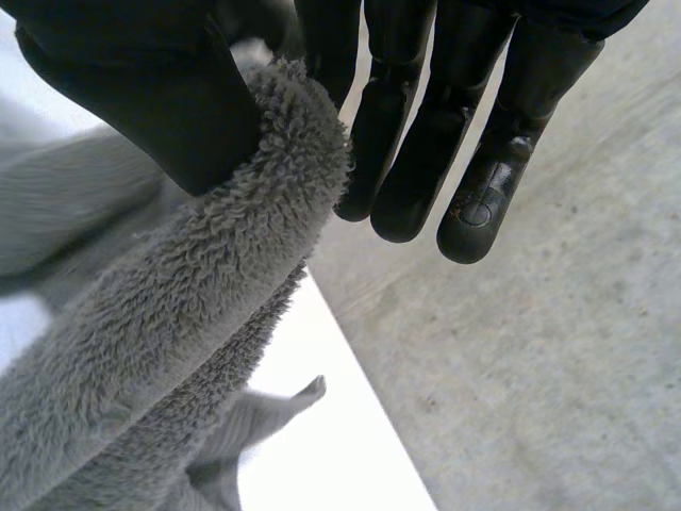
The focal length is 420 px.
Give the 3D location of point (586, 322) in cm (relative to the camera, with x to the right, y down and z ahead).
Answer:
(36.3, 10.2, 60.4)

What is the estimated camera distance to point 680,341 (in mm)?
554

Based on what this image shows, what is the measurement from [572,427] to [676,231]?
30.9 centimetres

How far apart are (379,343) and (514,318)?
0.735ft

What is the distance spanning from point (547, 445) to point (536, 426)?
0.091 feet

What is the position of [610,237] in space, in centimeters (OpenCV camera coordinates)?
(40.2, -2.1, 61.1)

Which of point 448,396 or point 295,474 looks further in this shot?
point 448,396

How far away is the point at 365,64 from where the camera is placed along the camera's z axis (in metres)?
0.844

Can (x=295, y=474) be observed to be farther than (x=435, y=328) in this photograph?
No

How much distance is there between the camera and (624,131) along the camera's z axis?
0.630 m

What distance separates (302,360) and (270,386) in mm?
91

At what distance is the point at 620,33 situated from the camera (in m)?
0.656

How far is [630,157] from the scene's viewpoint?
24.37 inches

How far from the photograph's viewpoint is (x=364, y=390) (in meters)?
0.691

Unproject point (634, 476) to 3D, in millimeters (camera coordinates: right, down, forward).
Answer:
(393, 296, 548)

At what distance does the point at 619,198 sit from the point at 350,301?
17.90 inches

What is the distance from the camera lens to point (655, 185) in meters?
0.598

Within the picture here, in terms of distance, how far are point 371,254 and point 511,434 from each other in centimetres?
36.2

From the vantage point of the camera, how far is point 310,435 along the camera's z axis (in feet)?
1.716

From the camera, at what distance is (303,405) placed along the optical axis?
0.538 metres
